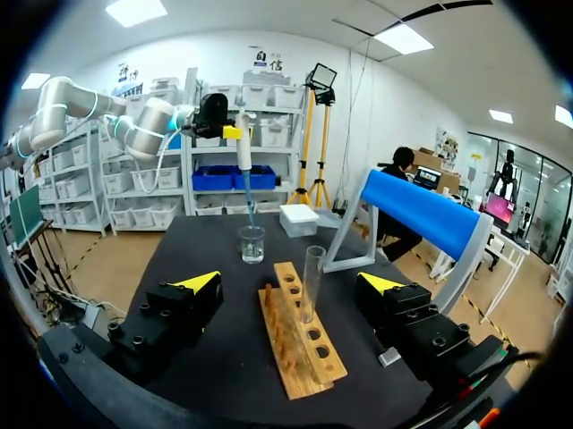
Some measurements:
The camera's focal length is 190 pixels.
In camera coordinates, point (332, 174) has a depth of 266cm.
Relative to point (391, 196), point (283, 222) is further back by 35cm.
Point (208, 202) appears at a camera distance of 208cm.
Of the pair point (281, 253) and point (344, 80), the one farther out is point (344, 80).
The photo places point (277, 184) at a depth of 206cm.
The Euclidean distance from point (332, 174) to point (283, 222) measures 217cm.
